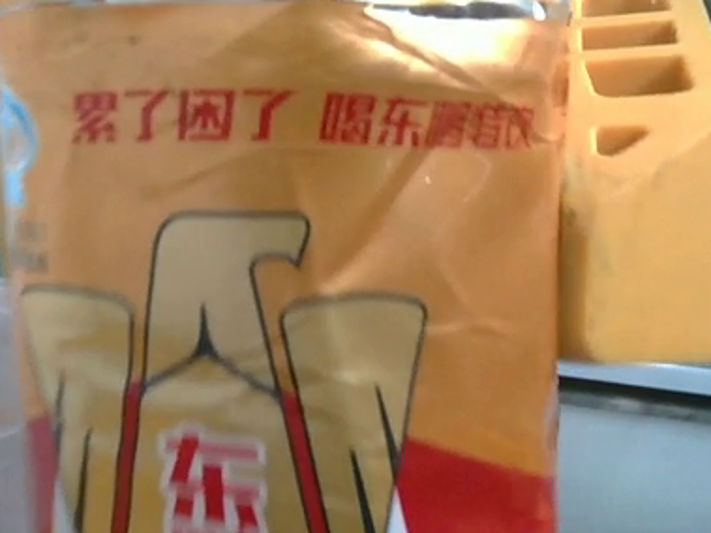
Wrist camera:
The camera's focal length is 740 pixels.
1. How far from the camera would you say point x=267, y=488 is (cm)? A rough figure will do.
6
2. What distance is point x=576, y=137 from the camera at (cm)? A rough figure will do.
7
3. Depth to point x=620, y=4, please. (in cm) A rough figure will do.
10
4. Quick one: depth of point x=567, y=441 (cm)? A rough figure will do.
83
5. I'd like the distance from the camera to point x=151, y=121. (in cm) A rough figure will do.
6
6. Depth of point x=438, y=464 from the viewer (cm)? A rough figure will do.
6
